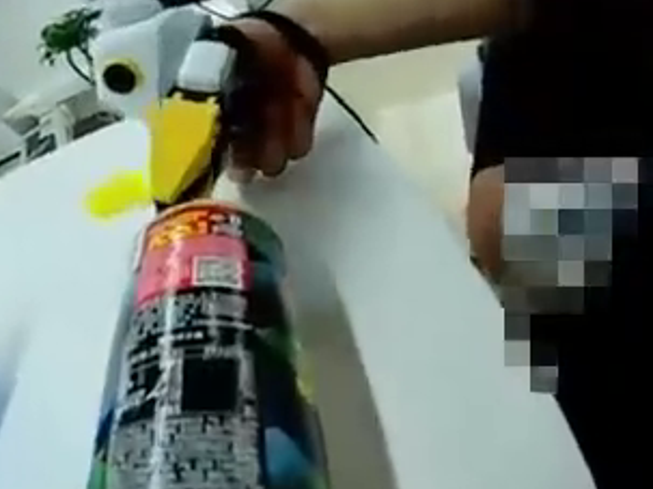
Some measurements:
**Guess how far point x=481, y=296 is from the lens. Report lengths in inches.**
7.8in

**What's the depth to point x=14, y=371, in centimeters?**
21.4cm

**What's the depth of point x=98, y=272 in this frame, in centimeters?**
28.1cm

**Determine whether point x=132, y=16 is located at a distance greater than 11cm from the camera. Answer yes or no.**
yes

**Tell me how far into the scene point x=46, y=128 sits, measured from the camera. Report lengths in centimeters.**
199.5cm

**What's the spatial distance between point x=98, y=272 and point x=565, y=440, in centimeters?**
28.7cm

